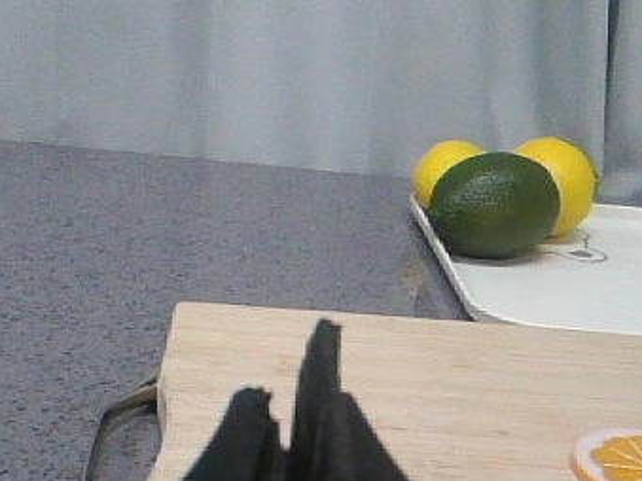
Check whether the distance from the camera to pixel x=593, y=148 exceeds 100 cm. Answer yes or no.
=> No
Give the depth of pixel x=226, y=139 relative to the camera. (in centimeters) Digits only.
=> 77.9
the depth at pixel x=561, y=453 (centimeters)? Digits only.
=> 32.8
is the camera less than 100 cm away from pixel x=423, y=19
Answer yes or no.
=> Yes
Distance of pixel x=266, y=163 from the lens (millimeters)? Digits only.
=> 788
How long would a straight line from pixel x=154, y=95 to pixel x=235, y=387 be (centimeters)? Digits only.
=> 46.1
